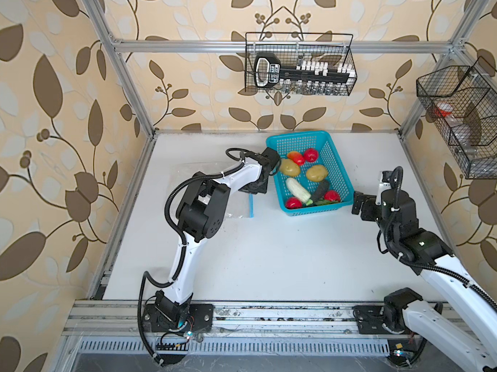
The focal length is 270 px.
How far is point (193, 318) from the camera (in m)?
0.743
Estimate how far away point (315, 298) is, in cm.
79.0
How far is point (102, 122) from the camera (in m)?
0.918
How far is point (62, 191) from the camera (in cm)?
73.1
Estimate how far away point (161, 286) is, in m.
0.647
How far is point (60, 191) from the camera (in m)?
0.725
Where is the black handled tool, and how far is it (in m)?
(268, 70), 0.847 m
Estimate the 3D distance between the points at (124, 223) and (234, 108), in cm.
62.8
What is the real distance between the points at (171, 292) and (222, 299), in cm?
20.7
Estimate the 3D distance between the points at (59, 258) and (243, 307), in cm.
52.3
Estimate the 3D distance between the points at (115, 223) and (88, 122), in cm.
39.1
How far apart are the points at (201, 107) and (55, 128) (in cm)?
55.4
